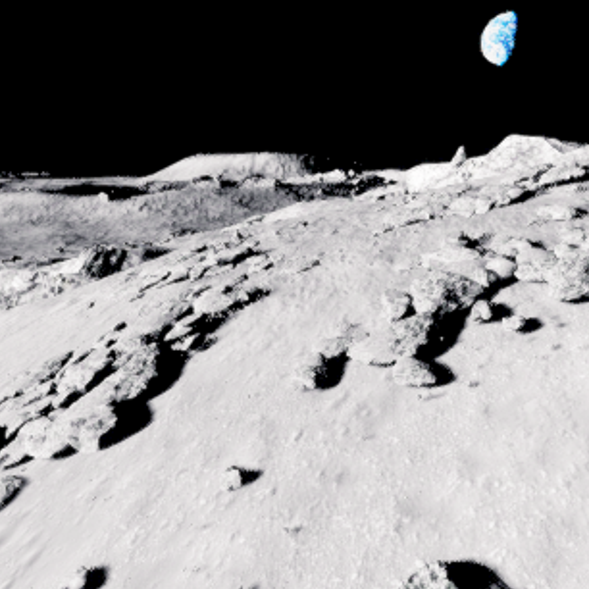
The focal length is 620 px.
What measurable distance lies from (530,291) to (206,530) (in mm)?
8023

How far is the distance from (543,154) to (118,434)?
21.8 metres

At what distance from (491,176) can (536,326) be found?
18.2 meters

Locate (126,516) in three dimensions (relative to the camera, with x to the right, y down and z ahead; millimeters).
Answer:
(-2693, 3618, 12018)

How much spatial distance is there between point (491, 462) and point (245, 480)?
13.9 feet

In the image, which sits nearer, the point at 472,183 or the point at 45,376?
the point at 45,376

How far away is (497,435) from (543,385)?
1380 mm

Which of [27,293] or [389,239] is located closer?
[389,239]

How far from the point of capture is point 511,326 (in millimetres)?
12299

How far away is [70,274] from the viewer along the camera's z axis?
1412 inches

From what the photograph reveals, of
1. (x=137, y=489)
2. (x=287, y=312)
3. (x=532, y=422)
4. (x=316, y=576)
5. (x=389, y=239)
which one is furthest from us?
(x=389, y=239)

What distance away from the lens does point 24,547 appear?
12462 millimetres

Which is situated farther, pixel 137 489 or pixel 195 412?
pixel 195 412

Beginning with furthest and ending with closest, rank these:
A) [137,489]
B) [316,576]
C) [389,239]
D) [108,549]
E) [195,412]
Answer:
[389,239]
[195,412]
[137,489]
[108,549]
[316,576]

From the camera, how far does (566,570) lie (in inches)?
313

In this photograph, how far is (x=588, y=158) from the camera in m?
25.3

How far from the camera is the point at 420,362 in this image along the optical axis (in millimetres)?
12422

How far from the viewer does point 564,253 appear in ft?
44.9

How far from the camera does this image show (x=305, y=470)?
11.2 metres

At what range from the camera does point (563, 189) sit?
19218 millimetres

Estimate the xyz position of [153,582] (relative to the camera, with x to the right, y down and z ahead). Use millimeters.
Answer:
(-1921, 4084, 10498)

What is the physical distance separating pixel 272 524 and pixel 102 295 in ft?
69.7

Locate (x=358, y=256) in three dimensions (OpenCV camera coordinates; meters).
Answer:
(2.16, -1.27, 19.76)
